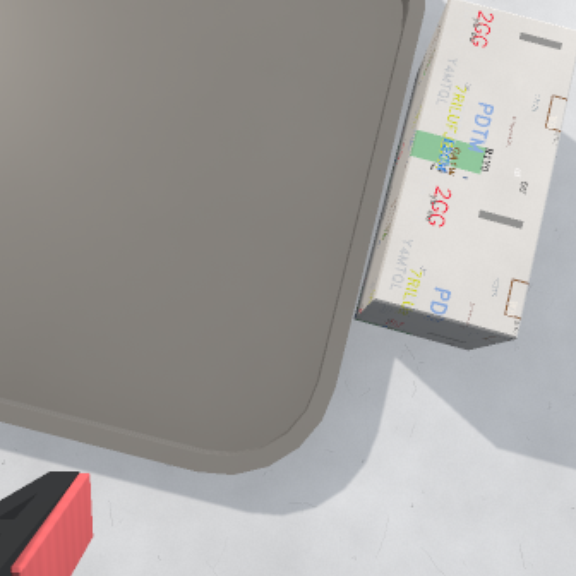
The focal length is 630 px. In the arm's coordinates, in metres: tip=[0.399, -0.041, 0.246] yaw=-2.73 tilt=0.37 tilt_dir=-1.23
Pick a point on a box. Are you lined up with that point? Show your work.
Box: pixel (470, 179)
Where the gripper would land: (328, 436)
Offset right in the image ≈ 0.045 m
Offset up in the image ≈ 0.096 m
Image right, in the arm's axes = (cos(yaw), sin(yaw)) = (cos(-2.73), sin(-2.73)) = (-0.916, -0.400)
Image up, in the arm's axes = (-sin(yaw), cos(yaw)) = (0.400, -0.916)
Move = offset right * image right + offset up * image up = 0.045 * (-0.916, -0.400) + 0.096 * (0.400, -0.916) = (-0.003, -0.106) m
Goal = tip + move = (0.399, -0.041) + (-0.003, -0.106) = (0.396, -0.147) m
Length of the move = sqrt((-0.003)^2 + (-0.106)^2) = 0.106 m
Lined up (within 0.02 m)? 0.106 >= 0.02, so no
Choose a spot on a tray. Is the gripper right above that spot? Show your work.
Tray: pixel (100, 208)
Where the gripper would land: (328, 436)
Offset right in the image ≈ -0.104 m
Offset up in the image ≈ 0.097 m
Image right, in the arm's axes = (cos(yaw), sin(yaw)) = (cos(-2.73), sin(-2.73)) = (-0.916, -0.400)
Image up, in the arm's axes = (-sin(yaw), cos(yaw)) = (0.400, -0.916)
Move = offset right * image right + offset up * image up = -0.104 * (-0.916, -0.400) + 0.097 * (0.400, -0.916) = (0.134, -0.047) m
Goal = tip + move = (0.399, -0.041) + (0.134, -0.047) = (0.533, -0.088) m
Length of the move = sqrt(0.134^2 + (-0.047)^2) = 0.142 m
Lined up (within 0.02 m)? 0.142 >= 0.02, so no
